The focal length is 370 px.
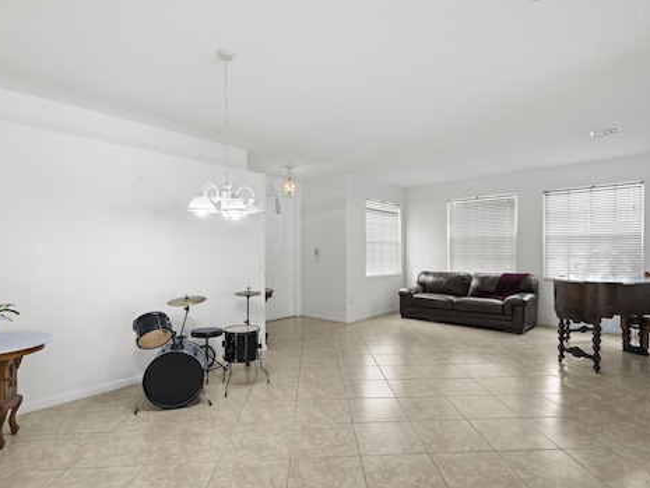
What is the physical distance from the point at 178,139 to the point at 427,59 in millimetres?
3023

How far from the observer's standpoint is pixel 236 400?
327cm

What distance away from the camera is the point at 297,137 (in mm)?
4745

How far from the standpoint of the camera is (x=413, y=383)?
3.69 meters

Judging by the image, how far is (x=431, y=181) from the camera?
7643 mm

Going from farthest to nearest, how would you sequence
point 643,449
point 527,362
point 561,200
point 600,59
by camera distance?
point 561,200 > point 527,362 > point 600,59 > point 643,449

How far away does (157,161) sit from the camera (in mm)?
3966

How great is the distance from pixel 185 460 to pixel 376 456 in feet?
4.10

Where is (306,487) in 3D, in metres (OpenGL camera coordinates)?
(-0.11, -1.39, -2.02)

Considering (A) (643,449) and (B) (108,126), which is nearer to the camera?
(A) (643,449)

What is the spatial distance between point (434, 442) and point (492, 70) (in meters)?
2.91

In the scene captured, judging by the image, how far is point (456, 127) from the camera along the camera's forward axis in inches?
174

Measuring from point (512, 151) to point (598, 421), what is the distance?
12.6ft

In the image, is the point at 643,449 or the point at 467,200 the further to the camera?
the point at 467,200

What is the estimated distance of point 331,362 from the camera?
173 inches

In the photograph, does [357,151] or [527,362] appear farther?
[357,151]

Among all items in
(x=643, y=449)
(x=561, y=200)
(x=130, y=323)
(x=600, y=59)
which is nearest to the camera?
(x=643, y=449)

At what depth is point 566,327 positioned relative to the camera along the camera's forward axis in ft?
15.0

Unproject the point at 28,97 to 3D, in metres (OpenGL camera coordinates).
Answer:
(-2.76, 1.35, -3.45)

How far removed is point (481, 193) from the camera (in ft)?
23.9

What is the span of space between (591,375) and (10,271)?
5662mm

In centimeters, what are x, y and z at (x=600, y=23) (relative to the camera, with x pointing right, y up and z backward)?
(177, 141, -245)

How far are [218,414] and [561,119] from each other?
4.64 meters
